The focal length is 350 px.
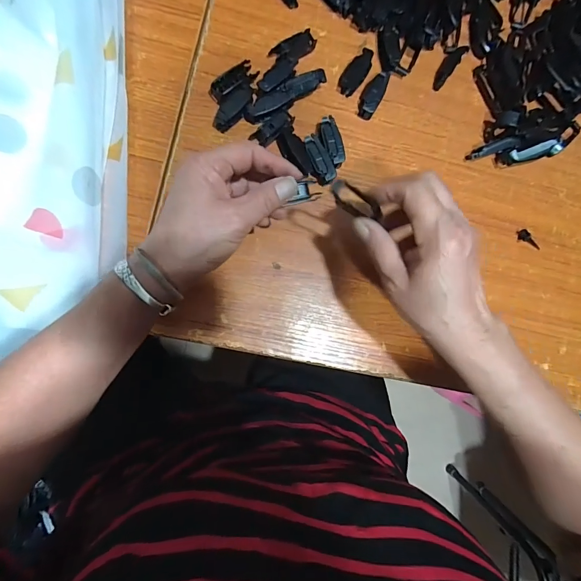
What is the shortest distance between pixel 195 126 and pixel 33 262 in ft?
0.62

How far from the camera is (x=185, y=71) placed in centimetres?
34.5

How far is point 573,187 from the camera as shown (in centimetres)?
39.4

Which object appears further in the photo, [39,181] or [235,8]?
[235,8]

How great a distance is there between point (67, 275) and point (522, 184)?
47.0cm

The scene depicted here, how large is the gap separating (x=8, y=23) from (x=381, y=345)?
1.411ft

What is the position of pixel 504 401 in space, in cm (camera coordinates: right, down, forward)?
(15.6, 8.0, 25.2)

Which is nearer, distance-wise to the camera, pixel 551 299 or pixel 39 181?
pixel 39 181

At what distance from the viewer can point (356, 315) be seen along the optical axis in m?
0.35

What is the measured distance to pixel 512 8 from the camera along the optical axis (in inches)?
15.91

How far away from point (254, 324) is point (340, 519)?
17.1 centimetres

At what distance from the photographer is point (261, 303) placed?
334 millimetres

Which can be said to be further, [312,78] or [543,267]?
[543,267]

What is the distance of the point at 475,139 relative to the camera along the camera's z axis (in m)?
0.38

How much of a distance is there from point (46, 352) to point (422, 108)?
1.356 ft

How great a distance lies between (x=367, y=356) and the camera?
34.5 centimetres

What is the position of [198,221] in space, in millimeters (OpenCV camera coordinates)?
(-62, -46, 233)

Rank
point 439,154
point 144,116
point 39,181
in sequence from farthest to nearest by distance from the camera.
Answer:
point 439,154 > point 144,116 > point 39,181

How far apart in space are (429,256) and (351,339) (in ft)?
0.44

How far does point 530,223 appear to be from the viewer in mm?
383

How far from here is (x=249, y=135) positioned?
0.34 meters

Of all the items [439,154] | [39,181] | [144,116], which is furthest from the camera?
[439,154]

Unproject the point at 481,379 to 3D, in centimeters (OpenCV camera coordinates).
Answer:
(13.9, 6.5, 25.3)
